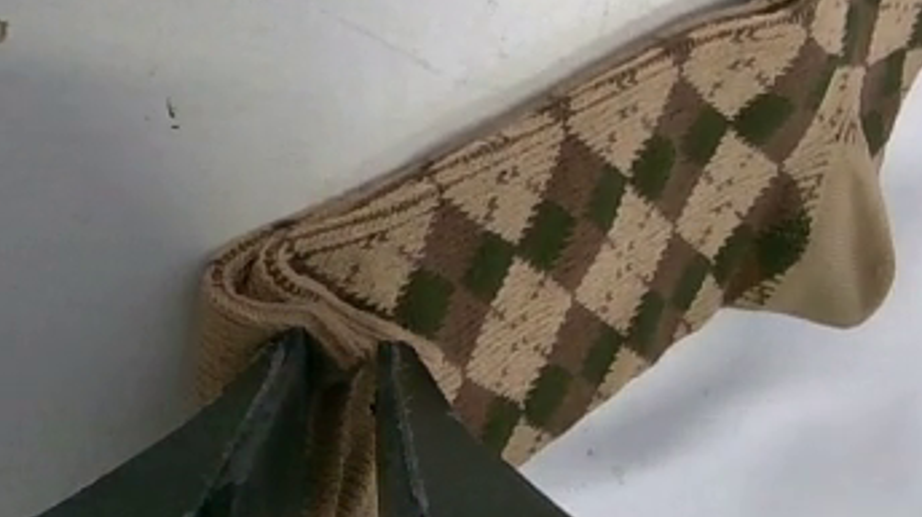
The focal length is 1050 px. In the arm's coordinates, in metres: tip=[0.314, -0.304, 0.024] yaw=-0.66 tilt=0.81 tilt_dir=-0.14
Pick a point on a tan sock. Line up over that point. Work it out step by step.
Tan sock: pixel (698, 180)
Where the gripper would land: (327, 354)
Gap right in the picture: about 0.092 m
Gap up in the picture: about -0.002 m
Picture right, in the arm's axes = (cos(yaw), sin(yaw)) = (cos(-0.66), sin(-0.66)) = (0.790, -0.613)
Picture up, in the arm's axes = (-sin(yaw), cos(yaw)) = (0.613, 0.790)
Move = gap right * picture right + gap up * picture up = 0.092 * (0.790, -0.613) + (-0.002) * (0.613, 0.790) = (0.071, -0.058) m
Goal = tip + move = (0.314, -0.304) + (0.071, -0.058) = (0.385, -0.362) m
Distance to move = sqrt(0.071^2 + (-0.058)^2) = 0.092 m
Lined up before the move (within 0.02 m)? 0.092 >= 0.02, so no
